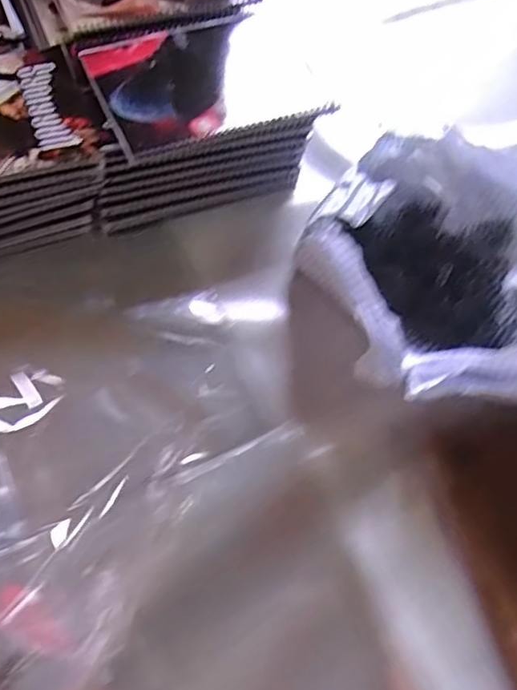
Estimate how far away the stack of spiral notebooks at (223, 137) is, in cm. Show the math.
Endpoints: (104, 159), (337, 103)
True span ~ 23.1 cm
Apparent span = sqrt((337 - 104)**2 + (159 - 103)**2) = 240 px
Focal length ~ 630 px
Distance from the camera = focal length * true span / apparent span = 630 * 23.1 / 240 = 60.6 cm
